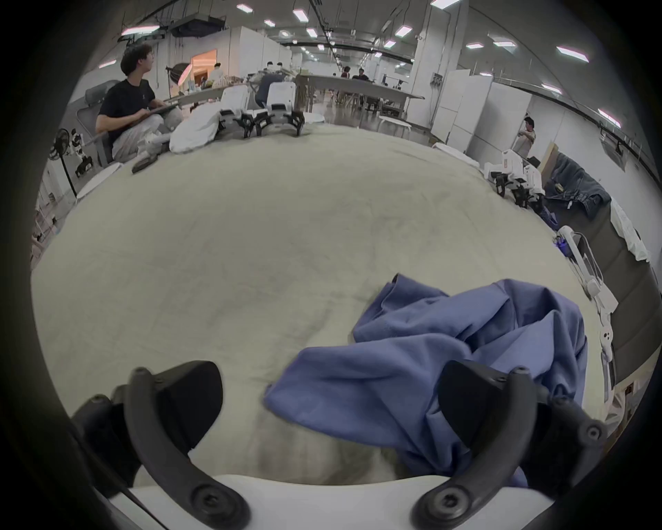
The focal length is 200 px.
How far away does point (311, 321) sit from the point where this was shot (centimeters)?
15.2
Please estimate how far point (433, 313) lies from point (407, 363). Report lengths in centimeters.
4.2
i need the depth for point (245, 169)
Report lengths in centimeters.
31.8
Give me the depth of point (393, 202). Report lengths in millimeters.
289
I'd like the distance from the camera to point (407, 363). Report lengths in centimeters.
10.3
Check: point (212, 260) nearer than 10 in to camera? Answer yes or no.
yes
